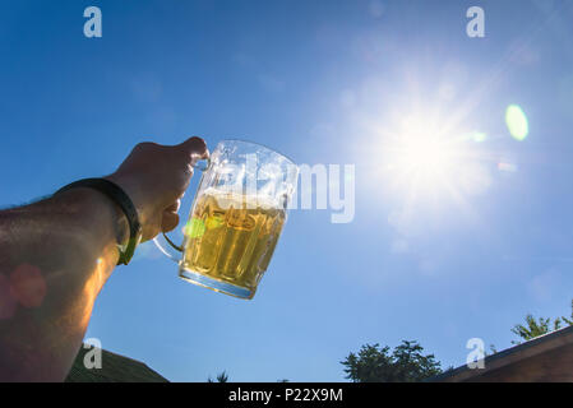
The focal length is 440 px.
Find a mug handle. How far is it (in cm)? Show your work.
Location: (163, 236)
Endpoints: (166, 255), (203, 160)
Apparent size = √((203 − 166)² + (255 − 160)²) = 102 px
Real size ≈ 10.7 cm
Distance = focal length × real size ÷ apparent size = 440 × 10.7 ÷ 102 = 46.2 cm
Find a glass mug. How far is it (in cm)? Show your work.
Location: (235, 218)
Endpoints: (206, 287), (264, 147)
Apparent size = √((264 − 206)² + (287 − 147)²) = 152 px
Real size ≈ 16.5 cm
Distance = focal length × real size ÷ apparent size = 440 × 16.5 ÷ 152 = 47.8 cm
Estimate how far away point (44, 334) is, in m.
0.216
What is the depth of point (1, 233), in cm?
23.0
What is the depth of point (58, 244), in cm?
23.6
